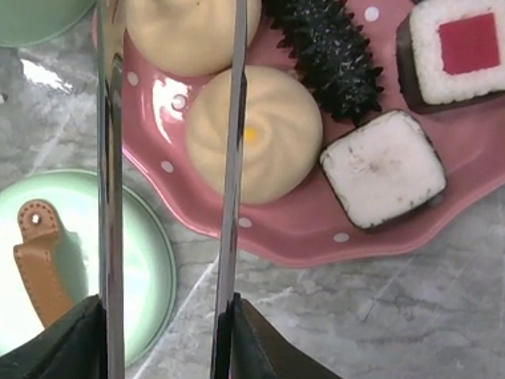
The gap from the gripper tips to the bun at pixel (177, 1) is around 5.1in.
